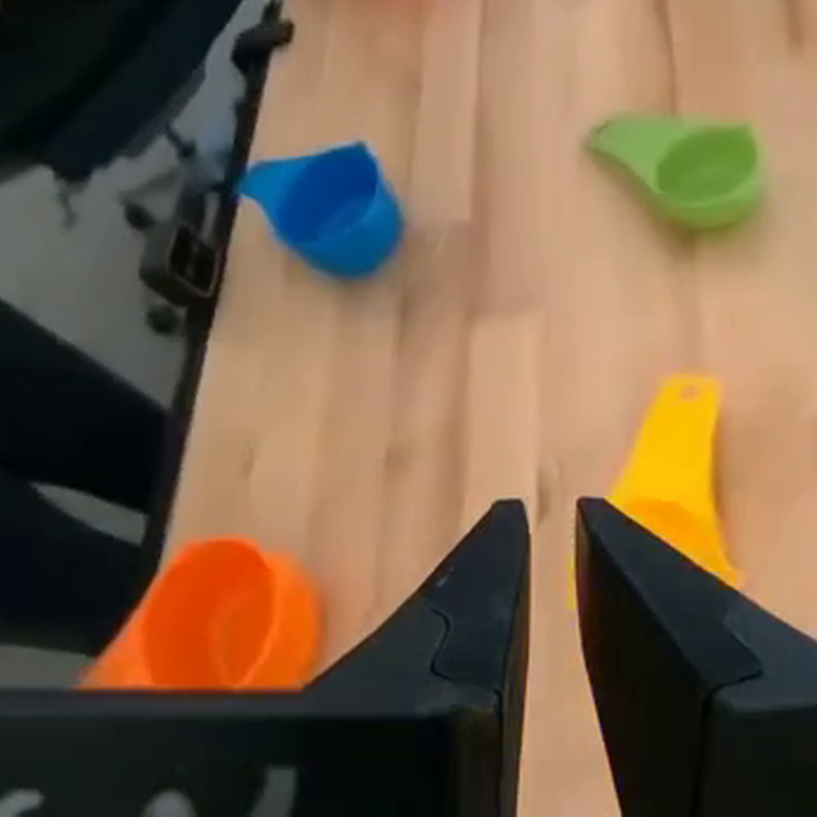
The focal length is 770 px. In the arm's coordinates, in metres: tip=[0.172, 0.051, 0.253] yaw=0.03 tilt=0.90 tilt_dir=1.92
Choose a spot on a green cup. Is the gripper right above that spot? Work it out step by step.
Green cup: at (685, 168)
Where the gripper would land: (730, 711)
Offset right in the image: about 0.018 m (measured parallel to the ground, though from here the point appears left of the landing spot)
Offset up in the image: about 0.288 m
Image right, in the arm's axes = (cos(yaw), sin(yaw)) = (cos(0.03), sin(0.03)) = (1.000, 0.030)
Image up, in the arm's axes = (-sin(yaw), cos(yaw)) = (-0.030, 1.000)
Move = offset right * image right + offset up * image up = 0.018 * (1.000, 0.030) + 0.288 * (-0.030, 1.000) = (0.009, 0.289) m
Target = tip + move = (0.172, 0.051) + (0.009, 0.289) = (0.181, 0.340) m
Length of the move = sqrt(0.009^2 + 0.289^2) = 0.289 m
Lined up (within 0.02 m)? 0.289 >= 0.02, so no
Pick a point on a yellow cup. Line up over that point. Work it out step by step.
Yellow cup: at (674, 473)
Where the gripper would land: (730, 711)
Offset right in the image: about -0.008 m
Offset up in the image: about 0.099 m
Image right, in the arm's axes = (cos(yaw), sin(yaw)) = (cos(0.03), sin(0.03)) = (1.000, 0.030)
Image up, in the arm's axes = (-sin(yaw), cos(yaw)) = (-0.030, 1.000)
Move = offset right * image right + offset up * image up = -0.008 * (1.000, 0.030) + 0.099 * (-0.030, 1.000) = (-0.011, 0.099) m
Target = tip + move = (0.172, 0.051) + (-0.011, 0.099) = (0.161, 0.150) m
Length of the move = sqrt((-0.011)^2 + 0.099^2) = 0.100 m
Lined up before the move (within 0.02 m)? 0.100 >= 0.02, so no
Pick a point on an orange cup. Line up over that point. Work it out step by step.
Orange cup: at (211, 617)
Where the gripper would land: (730, 711)
Offset right in the image: about -0.266 m
Offset up in the image: about 0.053 m
Image right, in the arm's axes = (cos(yaw), sin(yaw)) = (cos(0.03), sin(0.03)) = (1.000, 0.030)
Image up, in the arm's axes = (-sin(yaw), cos(yaw)) = (-0.030, 1.000)
Move = offset right * image right + offset up * image up = -0.266 * (1.000, 0.030) + 0.053 * (-0.030, 1.000) = (-0.268, 0.045) m
Target = tip + move = (0.172, 0.051) + (-0.268, 0.045) = (-0.096, 0.096) m
Length of the move = sqrt((-0.268)^2 + 0.045^2) = 0.272 m
Lined up before the move (within 0.02 m)? 0.272 >= 0.02, so no
